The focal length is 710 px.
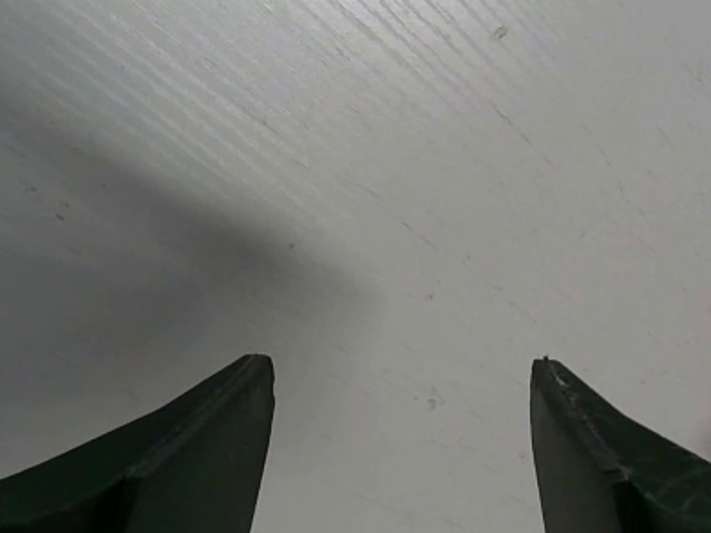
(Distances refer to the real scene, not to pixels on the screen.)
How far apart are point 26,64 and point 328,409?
130 millimetres

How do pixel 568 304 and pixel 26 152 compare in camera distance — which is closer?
pixel 26 152

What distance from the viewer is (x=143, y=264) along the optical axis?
193mm

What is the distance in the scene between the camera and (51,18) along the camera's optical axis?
0.536 ft

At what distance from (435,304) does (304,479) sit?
7.5cm

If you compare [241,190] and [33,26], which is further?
[241,190]

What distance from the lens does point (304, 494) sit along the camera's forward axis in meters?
0.245

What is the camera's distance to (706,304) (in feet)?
0.892

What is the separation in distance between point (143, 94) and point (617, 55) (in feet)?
0.449

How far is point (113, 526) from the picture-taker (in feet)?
0.256

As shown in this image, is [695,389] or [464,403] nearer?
[464,403]

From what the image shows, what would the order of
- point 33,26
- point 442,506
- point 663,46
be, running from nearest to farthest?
1. point 33,26
2. point 663,46
3. point 442,506

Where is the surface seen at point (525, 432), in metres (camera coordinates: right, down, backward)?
(0.066, 0.065, -0.268)

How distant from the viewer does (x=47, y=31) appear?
0.539 feet

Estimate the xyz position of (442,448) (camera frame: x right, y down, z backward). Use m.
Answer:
(0.032, 0.067, -0.258)

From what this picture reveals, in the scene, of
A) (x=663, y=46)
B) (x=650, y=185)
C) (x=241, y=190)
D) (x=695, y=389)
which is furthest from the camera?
(x=695, y=389)

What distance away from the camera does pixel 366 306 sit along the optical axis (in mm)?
221

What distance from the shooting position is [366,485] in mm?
253

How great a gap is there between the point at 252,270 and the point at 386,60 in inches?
2.68

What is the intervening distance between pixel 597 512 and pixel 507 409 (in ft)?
0.583

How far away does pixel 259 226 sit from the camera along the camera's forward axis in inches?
7.84

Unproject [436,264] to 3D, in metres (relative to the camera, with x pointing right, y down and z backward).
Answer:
(0.026, 0.000, -0.223)
